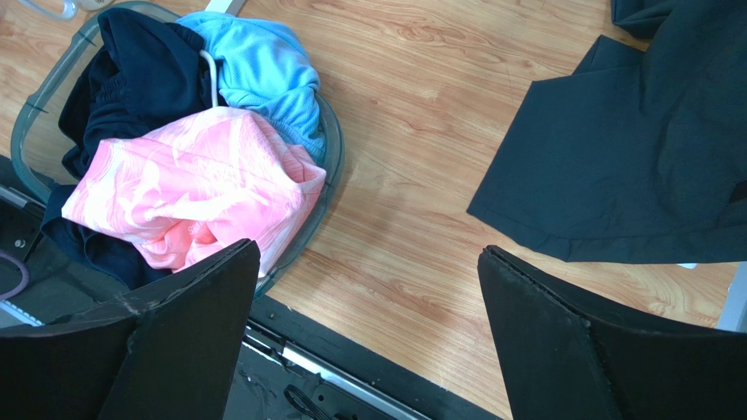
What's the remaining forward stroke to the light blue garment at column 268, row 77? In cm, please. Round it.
25cm
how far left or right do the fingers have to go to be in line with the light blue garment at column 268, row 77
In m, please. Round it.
0.10m to the left
